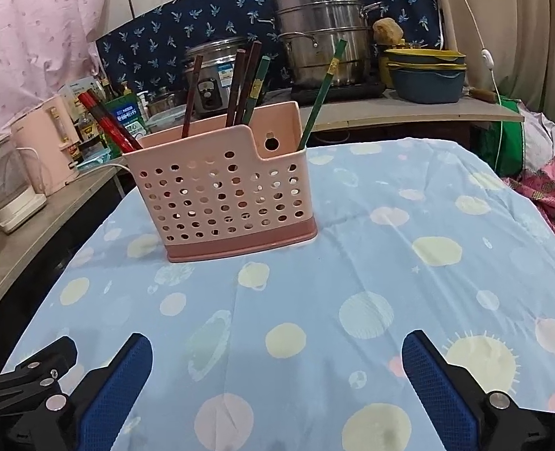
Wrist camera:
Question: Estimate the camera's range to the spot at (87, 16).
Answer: 90.0 cm

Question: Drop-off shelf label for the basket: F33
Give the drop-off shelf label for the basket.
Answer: F33

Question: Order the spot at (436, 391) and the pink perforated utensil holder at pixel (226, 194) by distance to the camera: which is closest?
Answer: The spot at (436, 391)

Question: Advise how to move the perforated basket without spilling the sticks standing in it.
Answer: Keep it upright and lift steadily.

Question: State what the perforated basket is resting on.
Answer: The basket is on the table covered with a spotted cloth.

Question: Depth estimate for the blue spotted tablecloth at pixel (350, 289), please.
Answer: 27.0 cm

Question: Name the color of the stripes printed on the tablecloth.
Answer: It has spots, not stripes.

